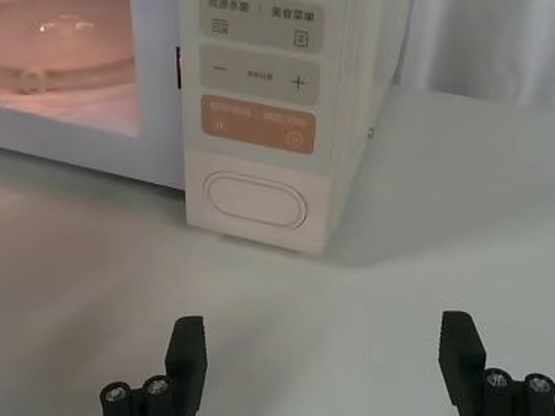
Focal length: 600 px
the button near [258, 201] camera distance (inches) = 12.5
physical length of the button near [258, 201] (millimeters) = 57
